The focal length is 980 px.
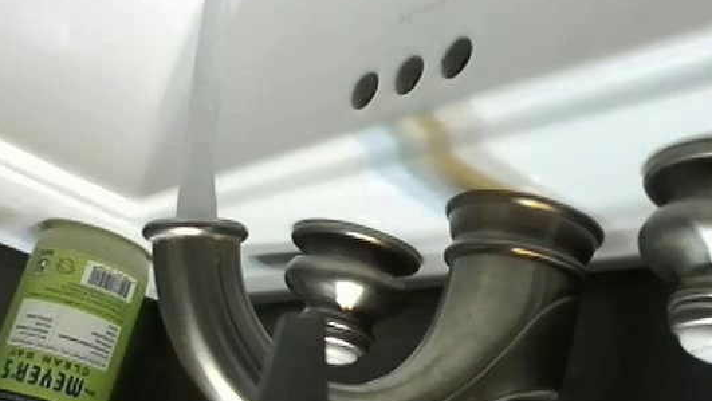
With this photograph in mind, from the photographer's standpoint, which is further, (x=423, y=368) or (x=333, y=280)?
(x=333, y=280)

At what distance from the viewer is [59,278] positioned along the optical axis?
533 millimetres

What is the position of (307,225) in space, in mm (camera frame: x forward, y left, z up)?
(442, 21, -12)

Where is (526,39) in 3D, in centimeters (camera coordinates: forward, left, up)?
(30.7, -5.4, 5.0)

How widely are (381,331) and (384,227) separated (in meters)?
0.059

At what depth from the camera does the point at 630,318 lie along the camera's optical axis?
1.210ft

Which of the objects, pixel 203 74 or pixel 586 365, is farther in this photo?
pixel 586 365

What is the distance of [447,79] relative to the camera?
332 millimetres

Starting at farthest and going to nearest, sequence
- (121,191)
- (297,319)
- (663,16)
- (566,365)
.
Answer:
1. (121,191)
2. (566,365)
3. (663,16)
4. (297,319)

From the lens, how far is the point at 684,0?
10.19 inches

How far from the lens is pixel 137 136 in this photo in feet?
1.677

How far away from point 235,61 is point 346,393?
20.9 cm

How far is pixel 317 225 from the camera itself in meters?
0.438

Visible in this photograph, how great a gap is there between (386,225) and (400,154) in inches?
2.66

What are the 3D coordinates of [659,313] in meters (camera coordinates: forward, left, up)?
(0.362, -0.114, -0.042)

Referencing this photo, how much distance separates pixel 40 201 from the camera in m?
0.525

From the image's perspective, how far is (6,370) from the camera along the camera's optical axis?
0.521 metres

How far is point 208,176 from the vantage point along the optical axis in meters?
0.297

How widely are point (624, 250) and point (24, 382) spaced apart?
0.318 meters

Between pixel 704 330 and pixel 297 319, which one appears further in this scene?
pixel 704 330

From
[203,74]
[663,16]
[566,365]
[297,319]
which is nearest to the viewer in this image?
[297,319]

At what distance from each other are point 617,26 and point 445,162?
0.299 ft
